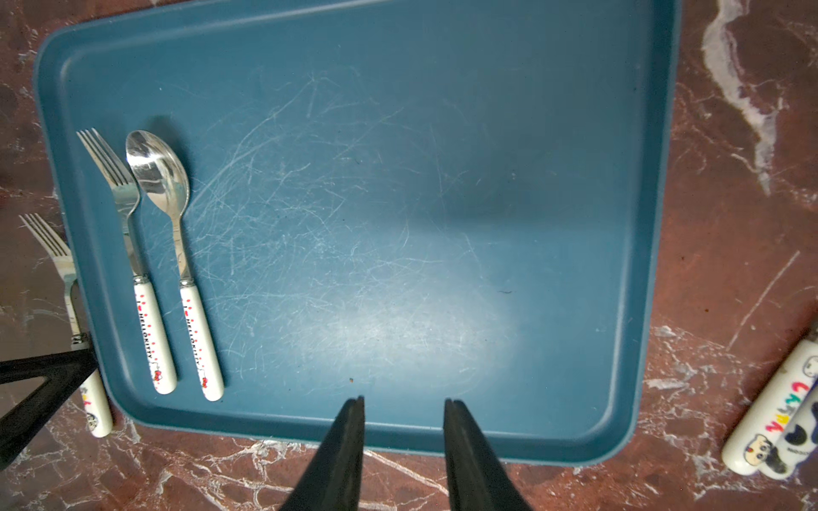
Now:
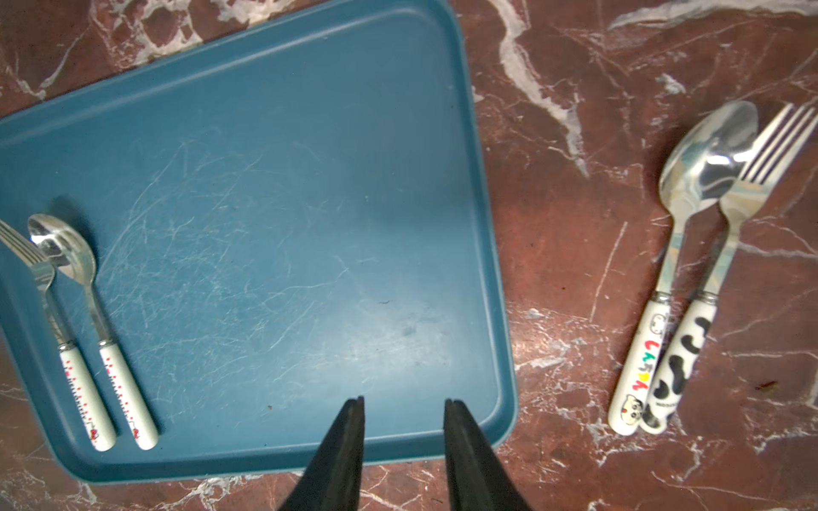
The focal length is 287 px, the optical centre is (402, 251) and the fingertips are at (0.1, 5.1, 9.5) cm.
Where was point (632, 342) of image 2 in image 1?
[771, 380]
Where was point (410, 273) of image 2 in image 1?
[541, 266]
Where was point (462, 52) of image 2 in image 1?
[676, 28]
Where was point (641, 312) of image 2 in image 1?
[790, 351]
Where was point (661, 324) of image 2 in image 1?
[816, 367]
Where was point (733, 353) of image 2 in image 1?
out of view
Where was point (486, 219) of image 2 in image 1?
[651, 223]
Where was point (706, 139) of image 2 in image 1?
out of view
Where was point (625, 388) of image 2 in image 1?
[755, 427]
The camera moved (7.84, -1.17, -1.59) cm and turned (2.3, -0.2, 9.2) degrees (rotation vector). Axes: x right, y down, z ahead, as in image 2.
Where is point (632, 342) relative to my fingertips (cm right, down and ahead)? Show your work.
Match in image 1: (771, 380)
Lens distortion: small
Without the rotation = (771, 380) rotated by (-2.3, 0.2, -9.2) degrees = (796, 332)
Shift in x = 796 − 632 = 164 px
Pixels from centre = 796 − 402 = 394 px
Depth = (focal length × move right − pixels from centre × move ahead) ÷ shift = (287 × 7.84 − 394 × (-1.59)) ÷ 164 = (2250.08 − (-626.46)) ÷ 164 = 2876.54 ÷ 164 = 17.5 cm
Right of the camera ≈ 14.1 cm
Down from the camera ≈ 5.2 cm
From the fingertips = (right, down, depth) − fingertips = (14.1, 5.2, 17.5) − (0.1, 5.1, 9.5) = (14.0, 0.1, 8.0) cm
Between the fingers? no
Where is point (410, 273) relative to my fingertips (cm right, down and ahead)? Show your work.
Match in image 1: (541, 266)
Lens distortion: small
Without the rotation = (541, 266) rotated by (-2.3, 0.2, -9.2) degrees = (544, 255)
Shift in x = 544 − 410 = 134 px
Pixels from centre = 544 − 402 = 142 px
Depth = (focal length × move right − pixels from centre × move ahead) ÷ shift = (287 × 7.84 − 142 × (-1.59)) ÷ 134 = (2250.08 − (-225.78)) ÷ 134 = 2475.86 ÷ 134 = 18.5 cm
Right of the camera = (x − centre x) × depth ÷ focal length = (410 − 402) × 18.5 ÷ 287 = 0.5 cm
Down from the camera = (y − centre y) × depth ÷ focal length = (273 − 251) × 18.5 ÷ 287 = 1.4 cm
From the fingertips = (right, down, depth) − fingertips = (0.5, 1.4, 18.5) − (0.1, 5.1, 9.5) = (0.4, -3.7, 9.0) cm
Between the fingers? no
